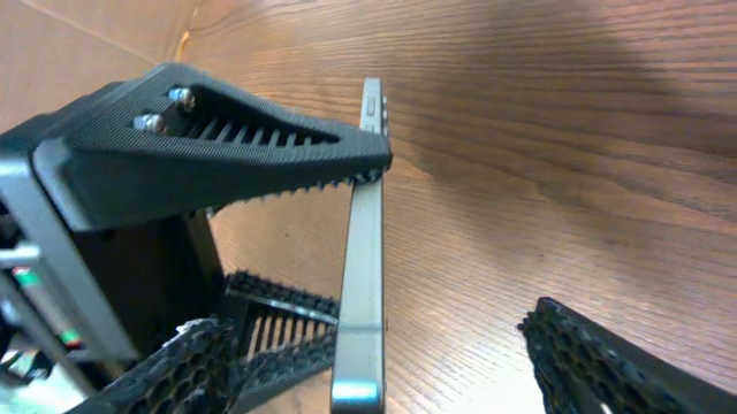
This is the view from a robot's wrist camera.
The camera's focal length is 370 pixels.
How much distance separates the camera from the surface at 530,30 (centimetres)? The surface at 530,30 sits about 27.3 centimetres away.
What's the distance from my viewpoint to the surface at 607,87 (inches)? Close to 9.1 inches.
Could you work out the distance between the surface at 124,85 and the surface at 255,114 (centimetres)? Straight line: 3.5 centimetres.
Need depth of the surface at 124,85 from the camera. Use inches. I'd estimate 4.0 inches.
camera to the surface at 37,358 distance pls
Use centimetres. 11.1 centimetres from the camera.
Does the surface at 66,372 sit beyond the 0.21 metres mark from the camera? No
